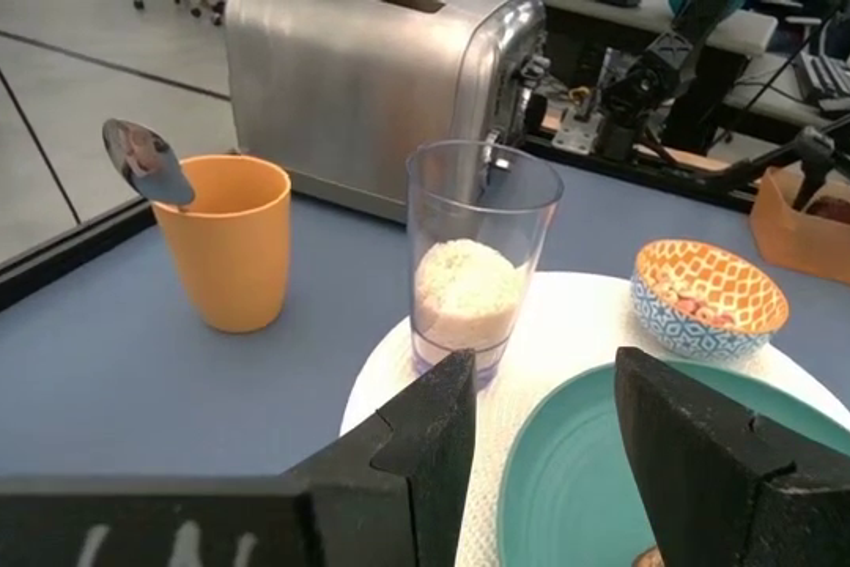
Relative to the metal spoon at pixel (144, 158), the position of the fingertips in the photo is lower.
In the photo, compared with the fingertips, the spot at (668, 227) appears higher.
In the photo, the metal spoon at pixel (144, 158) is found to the left of the gripper.
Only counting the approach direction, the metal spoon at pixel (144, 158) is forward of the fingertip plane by 15.4 cm.
